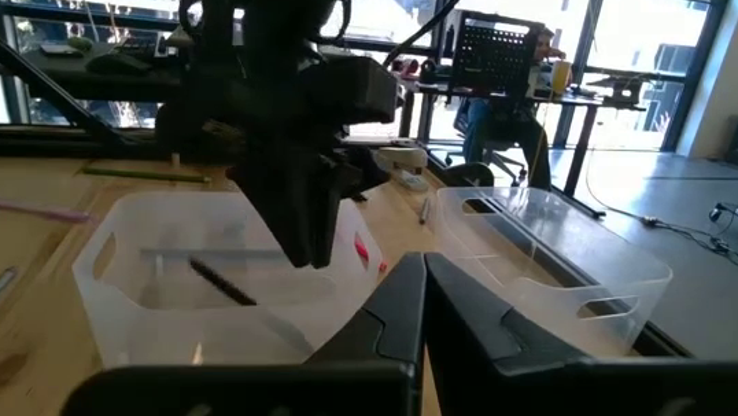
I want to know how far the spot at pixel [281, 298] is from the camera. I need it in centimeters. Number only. 40.1
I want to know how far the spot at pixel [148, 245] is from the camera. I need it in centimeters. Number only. 40.6
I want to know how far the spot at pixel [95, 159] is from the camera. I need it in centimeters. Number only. 65.8
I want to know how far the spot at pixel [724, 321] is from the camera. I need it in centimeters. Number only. 201.5
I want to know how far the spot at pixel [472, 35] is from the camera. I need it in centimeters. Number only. 242.0
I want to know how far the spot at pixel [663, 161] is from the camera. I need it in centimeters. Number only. 465.5
